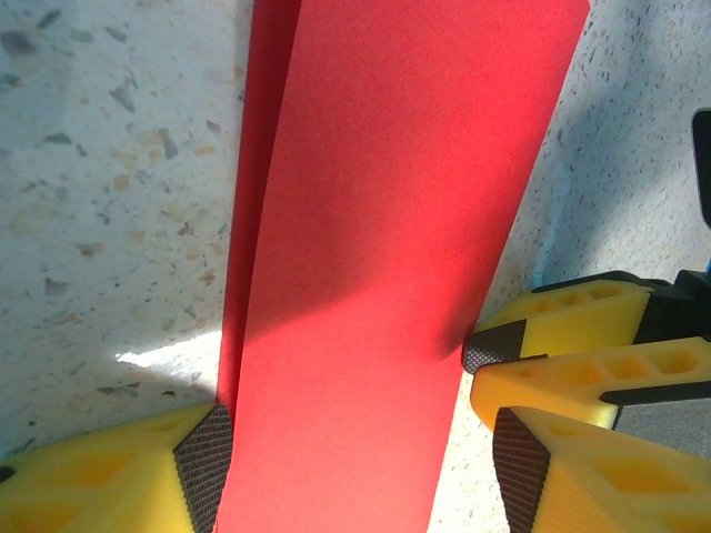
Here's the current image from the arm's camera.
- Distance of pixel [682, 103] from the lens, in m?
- The depth is 0.22 metres.
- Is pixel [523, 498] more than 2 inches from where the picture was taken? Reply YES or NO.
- YES
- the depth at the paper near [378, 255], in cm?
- Around 11 centimetres.
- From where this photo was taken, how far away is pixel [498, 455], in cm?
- 9 centimetres.
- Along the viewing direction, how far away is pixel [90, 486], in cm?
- It's 6 centimetres away.
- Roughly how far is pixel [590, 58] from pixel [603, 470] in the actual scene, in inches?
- Somewhere around 5 inches.
